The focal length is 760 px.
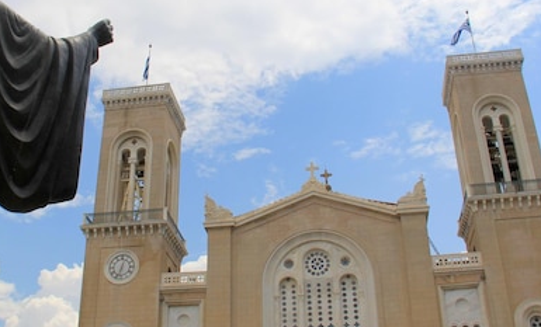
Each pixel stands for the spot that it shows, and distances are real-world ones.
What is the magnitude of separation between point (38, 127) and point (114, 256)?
93.1 ft

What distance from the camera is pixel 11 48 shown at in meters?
5.19

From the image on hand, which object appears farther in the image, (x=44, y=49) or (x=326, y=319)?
(x=326, y=319)

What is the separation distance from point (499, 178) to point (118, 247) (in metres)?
16.9

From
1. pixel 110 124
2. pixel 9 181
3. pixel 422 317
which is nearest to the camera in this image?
pixel 9 181

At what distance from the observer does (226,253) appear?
3218 centimetres

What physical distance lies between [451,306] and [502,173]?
22.8 feet

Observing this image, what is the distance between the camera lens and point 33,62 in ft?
17.2

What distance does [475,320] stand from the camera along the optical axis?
2980 centimetres

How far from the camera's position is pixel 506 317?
29111 mm

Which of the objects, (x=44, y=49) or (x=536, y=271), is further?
(x=536, y=271)

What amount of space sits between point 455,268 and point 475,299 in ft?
4.51

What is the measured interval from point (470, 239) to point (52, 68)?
30275 millimetres

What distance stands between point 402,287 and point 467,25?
14.8 m

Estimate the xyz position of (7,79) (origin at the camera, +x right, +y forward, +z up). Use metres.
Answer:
(-1.80, 5.08, 0.58)

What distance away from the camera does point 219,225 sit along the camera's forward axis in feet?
108

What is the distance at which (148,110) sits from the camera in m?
36.8

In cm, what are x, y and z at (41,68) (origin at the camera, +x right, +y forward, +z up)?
(-163, 529, 68)

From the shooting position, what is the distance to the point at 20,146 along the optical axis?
4.99m

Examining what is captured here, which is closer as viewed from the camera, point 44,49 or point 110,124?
point 44,49

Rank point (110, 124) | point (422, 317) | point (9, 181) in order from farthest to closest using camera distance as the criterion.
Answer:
point (110, 124), point (422, 317), point (9, 181)

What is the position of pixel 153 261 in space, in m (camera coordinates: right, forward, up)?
(-5.00, 32.25, -4.22)

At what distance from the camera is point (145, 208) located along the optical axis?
33.9 m
